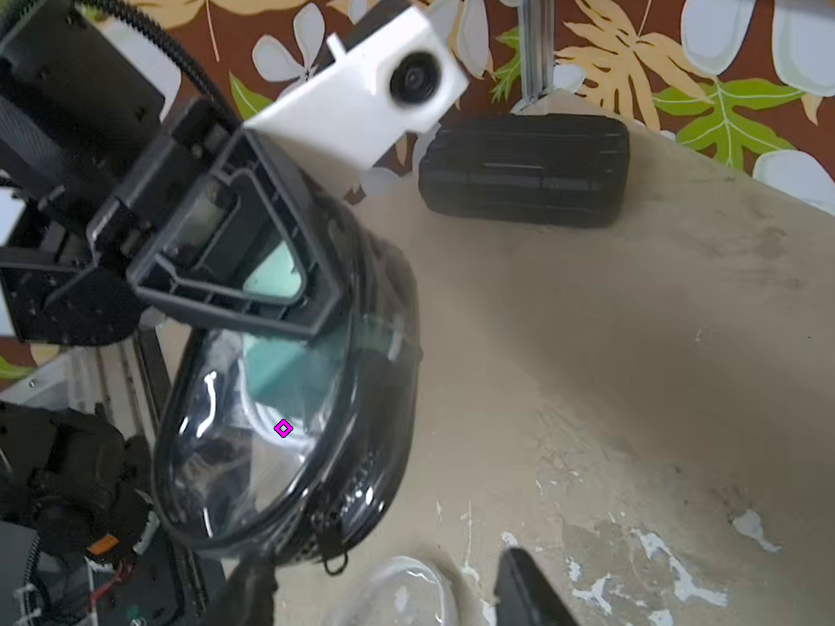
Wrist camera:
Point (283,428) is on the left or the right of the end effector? left
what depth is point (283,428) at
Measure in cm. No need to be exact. 15 cm
